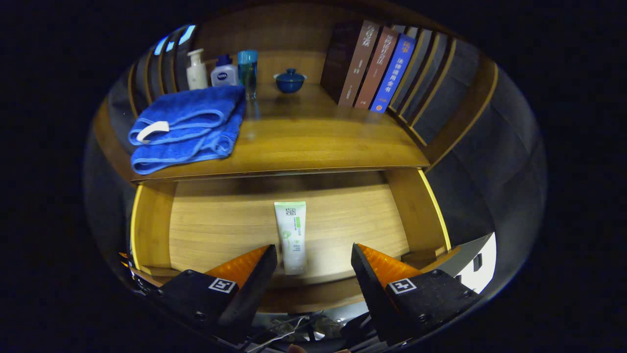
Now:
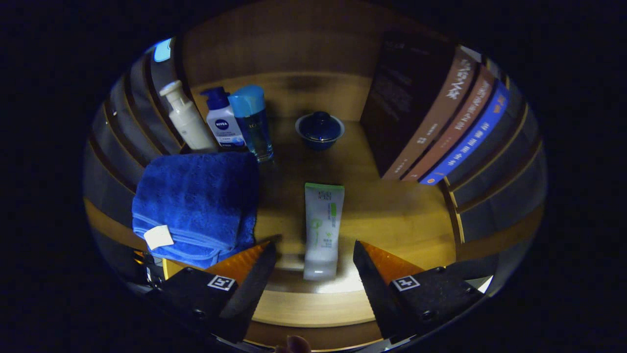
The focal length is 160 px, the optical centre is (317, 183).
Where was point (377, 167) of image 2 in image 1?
[333, 100]
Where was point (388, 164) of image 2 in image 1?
[339, 93]
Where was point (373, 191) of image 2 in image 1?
[331, 111]
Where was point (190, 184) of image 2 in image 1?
[199, 97]
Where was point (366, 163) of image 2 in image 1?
[324, 100]
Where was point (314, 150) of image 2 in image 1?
[285, 93]
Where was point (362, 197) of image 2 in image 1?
[323, 113]
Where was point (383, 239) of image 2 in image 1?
[345, 134]
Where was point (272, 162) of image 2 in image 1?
[254, 102]
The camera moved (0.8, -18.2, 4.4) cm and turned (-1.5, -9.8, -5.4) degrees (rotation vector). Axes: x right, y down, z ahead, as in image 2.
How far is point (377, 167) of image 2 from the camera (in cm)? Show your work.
Same point in image 1: (333, 100)
Lens distortion: too large to triangulate
Depth by eye ≈ 26.3 cm
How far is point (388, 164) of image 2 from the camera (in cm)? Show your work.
Same point in image 1: (339, 93)
Lens distortion: too large to triangulate
Depth by eye ≈ 22.6 cm
